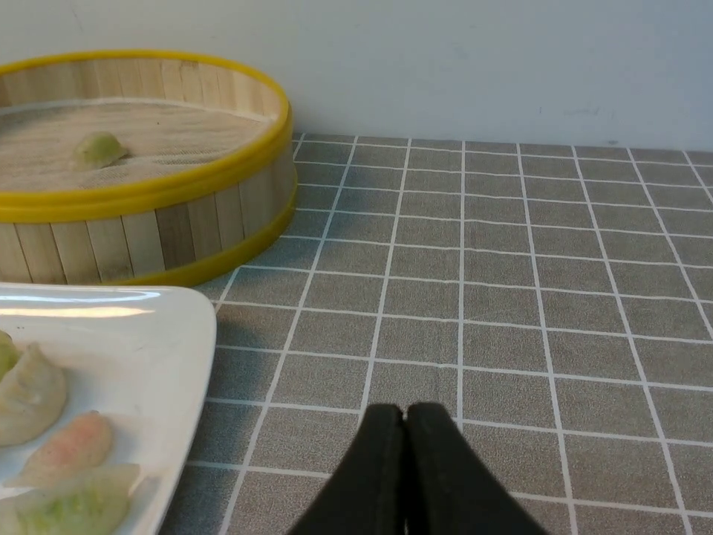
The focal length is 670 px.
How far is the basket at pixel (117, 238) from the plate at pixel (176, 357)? roughly 87 millimetres
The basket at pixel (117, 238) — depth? roughly 387 millimetres
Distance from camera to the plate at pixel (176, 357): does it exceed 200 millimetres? yes
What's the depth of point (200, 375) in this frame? roughly 312 millimetres
